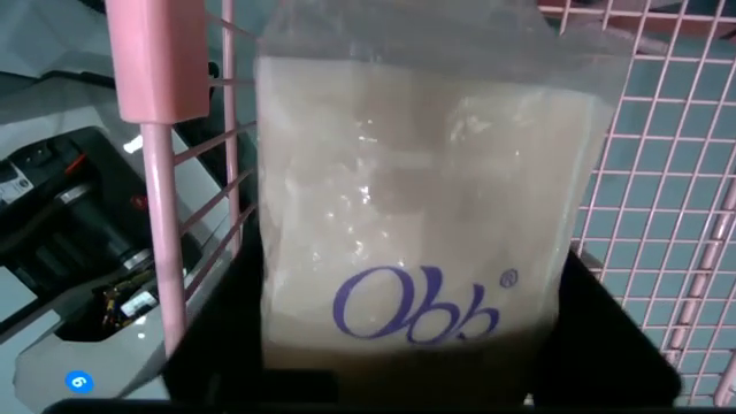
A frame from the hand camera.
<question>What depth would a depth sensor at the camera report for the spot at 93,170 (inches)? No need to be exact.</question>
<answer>Depth: 24 in.</answer>
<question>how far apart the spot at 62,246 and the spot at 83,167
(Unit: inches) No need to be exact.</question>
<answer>Looks like 5 in.</answer>
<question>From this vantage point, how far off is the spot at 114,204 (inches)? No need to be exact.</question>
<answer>That's 25 in.</answer>
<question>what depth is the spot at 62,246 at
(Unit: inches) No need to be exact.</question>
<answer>Around 25 in.</answer>
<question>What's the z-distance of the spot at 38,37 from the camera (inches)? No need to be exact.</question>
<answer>29 in or so.</answer>
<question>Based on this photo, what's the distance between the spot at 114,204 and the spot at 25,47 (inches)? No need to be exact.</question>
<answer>I'd say 16 in.</answer>
